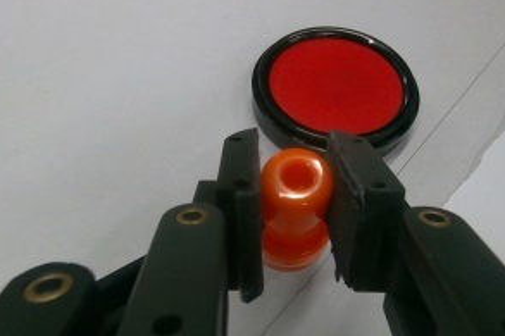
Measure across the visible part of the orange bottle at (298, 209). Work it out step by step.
Actual size ≈ 3.4 cm
Edges: (298, 149), (298, 269)
Size in pixels = 269 − 149 = 120 px
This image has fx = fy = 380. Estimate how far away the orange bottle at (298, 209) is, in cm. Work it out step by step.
Depth = focal length × actual size / size in pixels = 380 × 3.4 / 120 = 10.8 cm
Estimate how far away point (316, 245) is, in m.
0.104
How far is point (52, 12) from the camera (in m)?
0.183
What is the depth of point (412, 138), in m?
0.157
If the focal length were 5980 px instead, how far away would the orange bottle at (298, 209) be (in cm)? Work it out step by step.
Depth = focal length × actual size / size in pixels = 5980 × 3.4 / 120 = 169.4 cm
